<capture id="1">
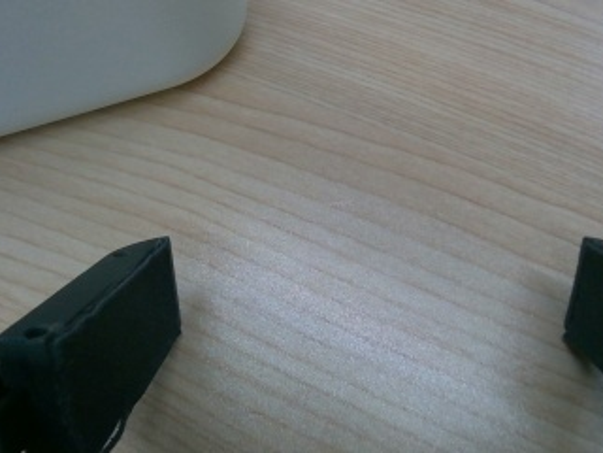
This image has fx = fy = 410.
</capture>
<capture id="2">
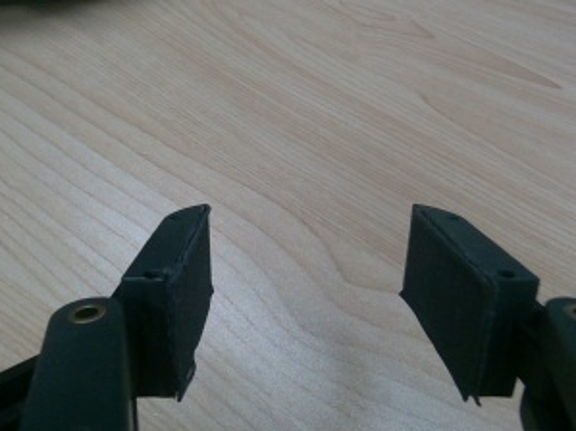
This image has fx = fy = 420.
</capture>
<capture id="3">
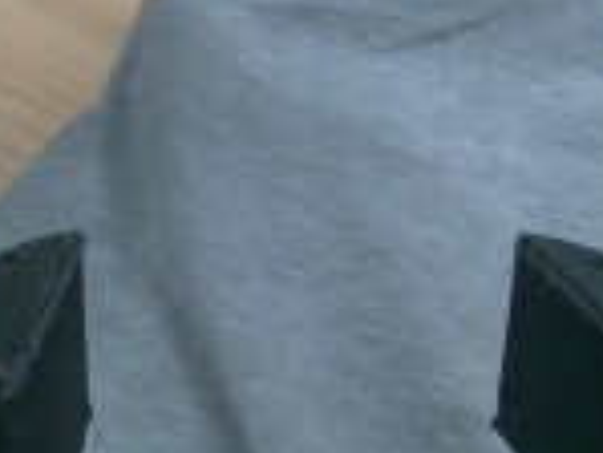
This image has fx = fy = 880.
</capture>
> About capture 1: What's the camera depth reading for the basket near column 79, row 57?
Maybe 4.4in.
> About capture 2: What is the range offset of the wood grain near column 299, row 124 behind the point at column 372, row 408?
By about 2.6in.
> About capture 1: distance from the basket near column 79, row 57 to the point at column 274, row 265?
My estimate is 2.9in.
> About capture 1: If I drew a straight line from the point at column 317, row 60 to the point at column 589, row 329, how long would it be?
4.4in
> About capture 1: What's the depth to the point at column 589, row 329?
Approximately 3.0in.
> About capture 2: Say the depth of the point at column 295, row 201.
I'd estimate 6.9in.
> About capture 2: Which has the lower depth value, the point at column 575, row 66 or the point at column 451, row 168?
The point at column 451, row 168, I think.
